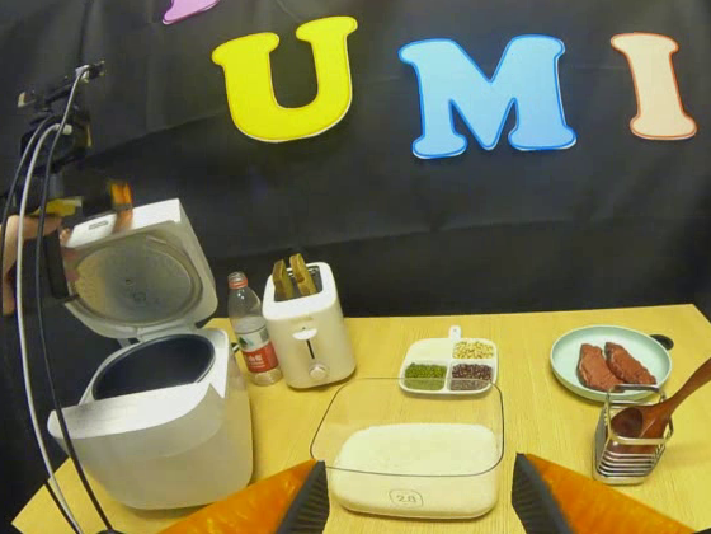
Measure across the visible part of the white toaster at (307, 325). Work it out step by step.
Real span ≈ 11.5 cm
Opposite edges: (271, 335), (342, 317)
Apparent span = √((342 − 271)² + (335 − 317)²) = 73 px
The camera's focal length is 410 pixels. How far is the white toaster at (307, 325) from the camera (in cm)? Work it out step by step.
Depth = focal length × real span / apparent span = 410 × 11.5 / 73 = 64.6 cm
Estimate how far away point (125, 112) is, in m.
0.70
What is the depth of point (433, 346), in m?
0.72
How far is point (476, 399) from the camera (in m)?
0.58
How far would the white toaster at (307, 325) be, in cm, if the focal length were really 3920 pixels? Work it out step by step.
Depth = focal length × real span / apparent span = 3920 × 11.5 / 73 = 617.5 cm
